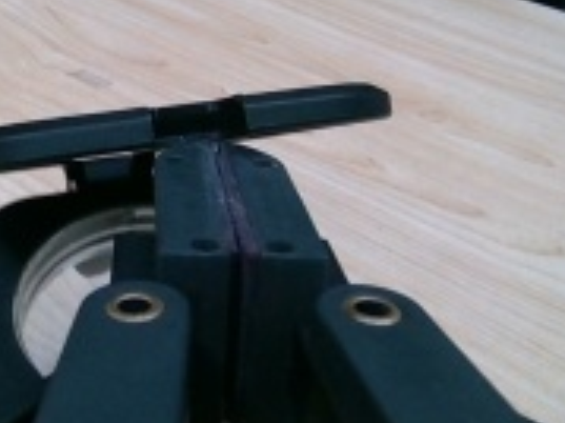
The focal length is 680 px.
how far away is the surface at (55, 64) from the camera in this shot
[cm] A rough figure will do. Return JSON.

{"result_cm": 35}

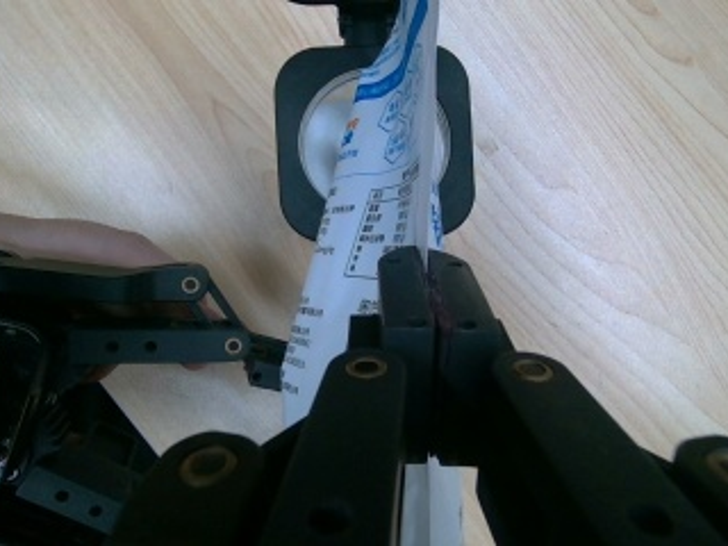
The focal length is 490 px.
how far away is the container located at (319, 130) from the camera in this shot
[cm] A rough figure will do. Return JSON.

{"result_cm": 18}

